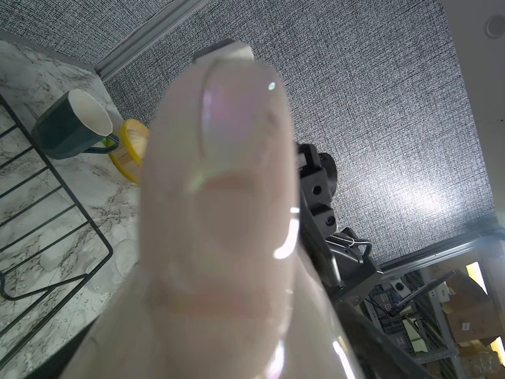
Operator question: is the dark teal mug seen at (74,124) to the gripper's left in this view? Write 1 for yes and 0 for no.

1

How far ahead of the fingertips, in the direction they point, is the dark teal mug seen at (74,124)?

Approximately 283 mm.

